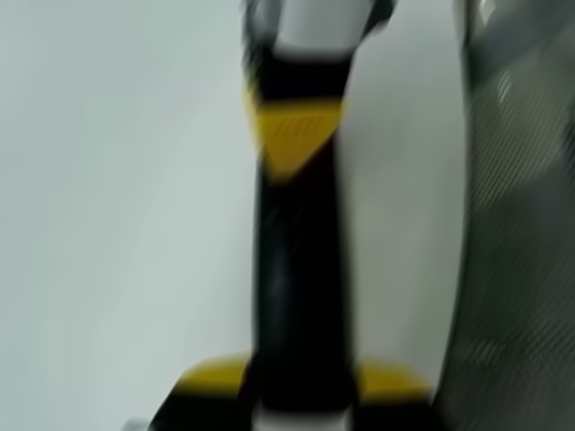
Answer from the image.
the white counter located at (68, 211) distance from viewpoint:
16 cm
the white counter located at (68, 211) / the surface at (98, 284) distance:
5 cm
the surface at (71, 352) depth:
13 cm
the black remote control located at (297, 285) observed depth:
12 cm
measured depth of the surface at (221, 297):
13 cm
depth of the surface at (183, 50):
20 cm
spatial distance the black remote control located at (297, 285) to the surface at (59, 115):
22 cm
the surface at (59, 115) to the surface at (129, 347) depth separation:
6 cm
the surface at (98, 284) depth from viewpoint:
14 cm
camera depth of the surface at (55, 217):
15 cm
